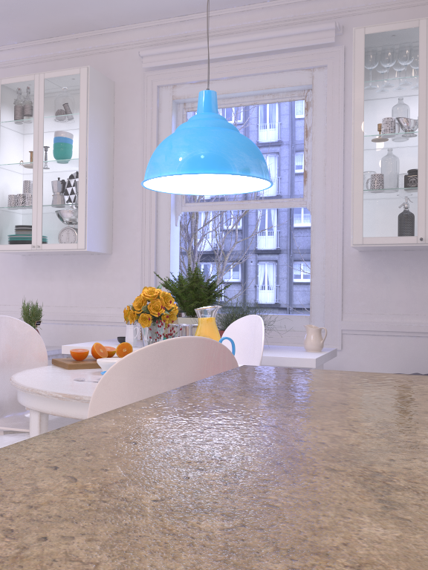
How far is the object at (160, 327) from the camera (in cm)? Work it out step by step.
Edges: (141, 326), (178, 326)
Actual span ≈ 25.5 cm
Apparent span = 178 − 141 = 37 px
Focal length ≈ 660 px
Depth = focal length × actual span ÷ apparent span = 660 × 25.5 ÷ 37 = 454.9 cm
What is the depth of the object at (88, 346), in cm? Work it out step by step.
Edges: (62, 348), (116, 348)
Actual span ≈ 23.4 cm
Apparent span = 116 − 62 = 54 px
Depth = focal length × actual span ÷ apparent span = 660 × 23.4 ÷ 54 = 286.0 cm
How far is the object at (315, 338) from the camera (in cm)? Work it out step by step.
Edges: (313, 325), (313, 352)
Actual span ≈ 15.6 cm
Apparent span = 352 − 325 = 27 px
Depth = focal length × actual span ÷ apparent span = 660 × 15.6 ÷ 27 = 381.3 cm
